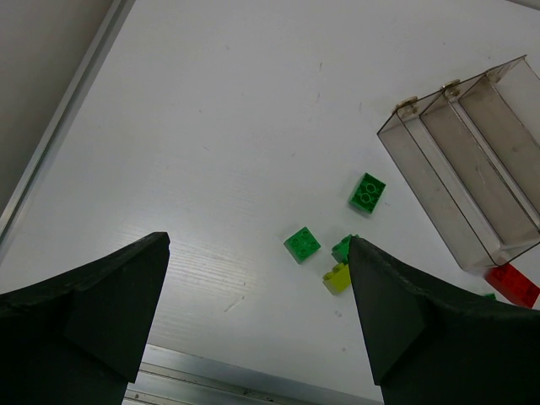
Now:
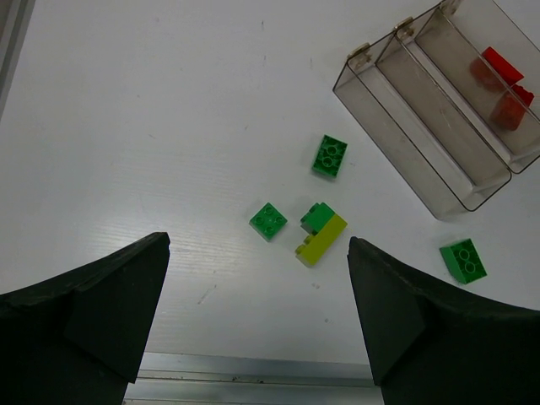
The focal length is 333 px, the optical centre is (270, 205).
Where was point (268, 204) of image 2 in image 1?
[305, 228]
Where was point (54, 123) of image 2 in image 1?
[122, 124]
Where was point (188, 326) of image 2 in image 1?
[212, 331]
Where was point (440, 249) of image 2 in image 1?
hidden
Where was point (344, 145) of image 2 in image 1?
[383, 185]
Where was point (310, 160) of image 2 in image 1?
[349, 194]
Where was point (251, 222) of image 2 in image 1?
[287, 242]
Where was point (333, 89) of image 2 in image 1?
[378, 133]
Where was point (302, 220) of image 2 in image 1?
[334, 249]
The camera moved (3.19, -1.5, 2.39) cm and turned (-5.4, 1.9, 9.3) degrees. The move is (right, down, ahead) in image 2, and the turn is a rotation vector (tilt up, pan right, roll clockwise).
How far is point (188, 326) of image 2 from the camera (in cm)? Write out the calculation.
Match in image 1: (212, 331)
Lens distortion: small
Without the rotation = (212, 331) rotated by (5.4, -1.9, -9.3) degrees = (221, 305)
Shift in x = 221 - 188 = 33 px
Pixels from centre = 221 - 270 = -49 px
Depth = (focal length × move right - pixels from centre × move ahead) / shift = (333 × 3.19 - (-49) × 2.39) / 33 = (1062.27 - (-117.11)) / 33 = 1179.38 / 33 = 35.7 cm
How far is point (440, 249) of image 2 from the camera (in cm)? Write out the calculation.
Match in image 1: hidden, so can't triangulate
Estimated depth ≈ 40.8 cm
